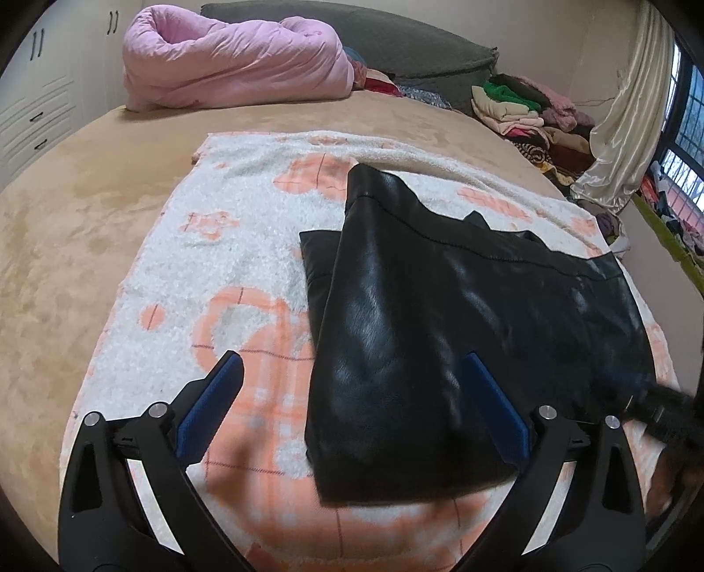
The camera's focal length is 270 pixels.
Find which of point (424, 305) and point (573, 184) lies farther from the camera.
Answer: point (573, 184)
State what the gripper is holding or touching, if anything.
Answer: The gripper doesn't appear to be holding anything.
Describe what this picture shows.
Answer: A folded black leather-like item lies on a white and orange patterned cloth on a tan-covered bed, with a rolled pink quilt and piles of fabric behind it and gripper jaws in the foreground.
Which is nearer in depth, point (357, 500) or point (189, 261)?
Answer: point (357, 500)
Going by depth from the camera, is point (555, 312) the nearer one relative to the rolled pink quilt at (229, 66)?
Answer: yes
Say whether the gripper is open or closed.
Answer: It is open.
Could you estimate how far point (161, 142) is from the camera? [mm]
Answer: 407mm
